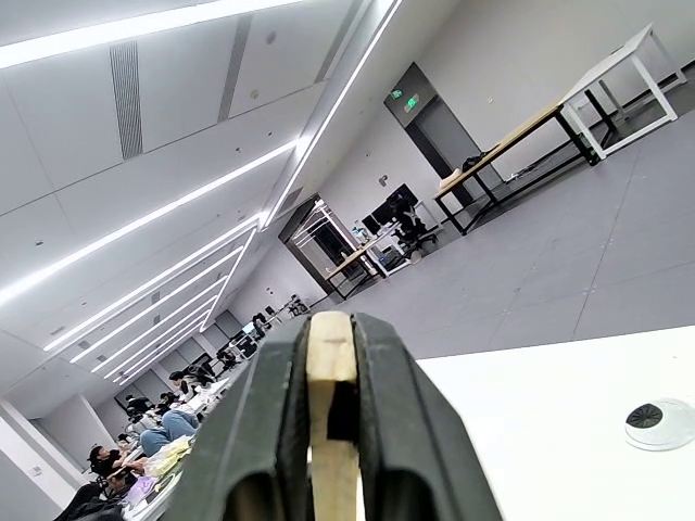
I'm trying to tell which is farther from the camera, the point at (615, 299) or the point at (302, 345). the point at (615, 299)
The point at (32, 101) and the point at (573, 442): distance? Use millimeters. 2779 mm
depth from camera for the point at (509, 388)
Use millimeters. 459 mm
Which is nearest the camera out of the point at (613, 380) and the point at (32, 101)? the point at (613, 380)
Distance of the point at (672, 361) from the lens? Use millimeters. 323 mm
Checking: how far is the point at (573, 442) from my camera right now? Use millimeters. 332 mm
